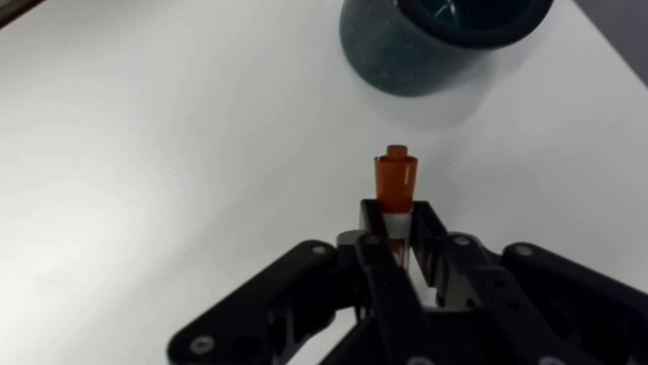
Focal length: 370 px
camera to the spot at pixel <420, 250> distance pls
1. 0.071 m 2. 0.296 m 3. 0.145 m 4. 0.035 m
3
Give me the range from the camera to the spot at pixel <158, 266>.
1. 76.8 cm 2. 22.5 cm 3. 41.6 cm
2
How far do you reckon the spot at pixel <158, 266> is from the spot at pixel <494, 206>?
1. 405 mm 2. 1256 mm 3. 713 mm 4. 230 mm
4
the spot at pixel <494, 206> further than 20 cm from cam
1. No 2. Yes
2
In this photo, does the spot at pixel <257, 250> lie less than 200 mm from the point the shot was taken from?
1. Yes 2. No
2
